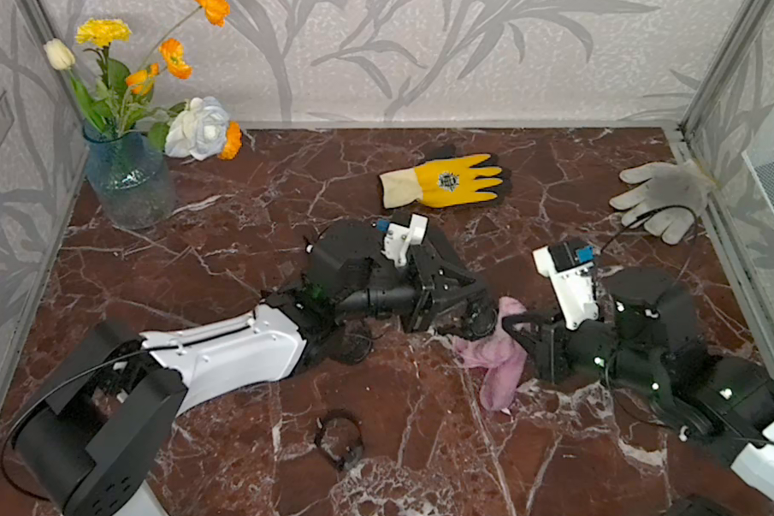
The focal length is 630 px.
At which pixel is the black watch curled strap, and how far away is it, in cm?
(339, 431), 86.3 cm
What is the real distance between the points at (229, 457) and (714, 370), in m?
0.602
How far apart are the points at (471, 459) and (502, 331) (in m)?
0.212
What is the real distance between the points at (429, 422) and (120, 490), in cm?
50.0
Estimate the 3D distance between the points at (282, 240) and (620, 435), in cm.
58.6
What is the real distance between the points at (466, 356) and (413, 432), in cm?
14.2
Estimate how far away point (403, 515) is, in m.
0.797
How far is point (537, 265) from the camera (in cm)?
69.0
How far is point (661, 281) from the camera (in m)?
0.576
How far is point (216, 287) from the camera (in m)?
1.004
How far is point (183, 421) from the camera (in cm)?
87.1
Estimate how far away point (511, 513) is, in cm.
79.8
